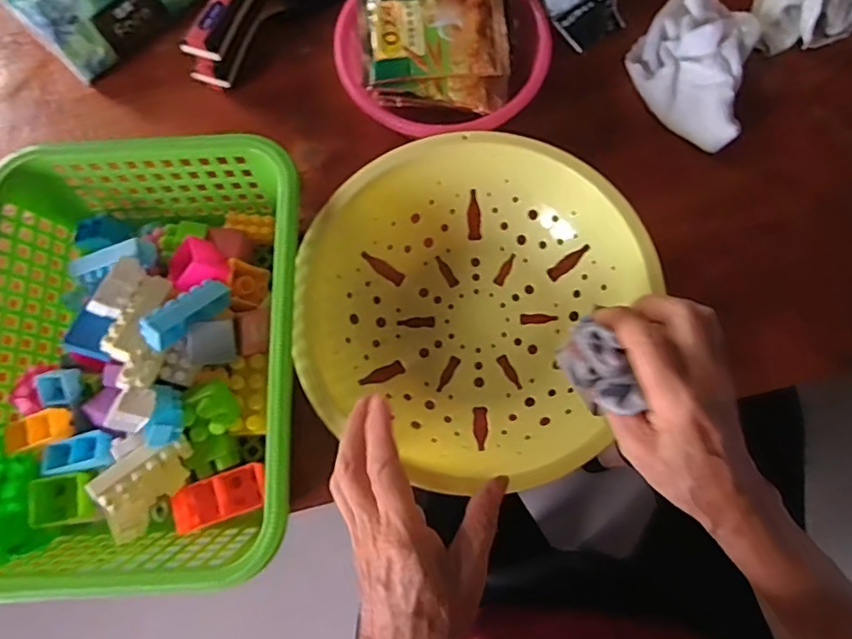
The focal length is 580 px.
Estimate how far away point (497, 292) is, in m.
0.40
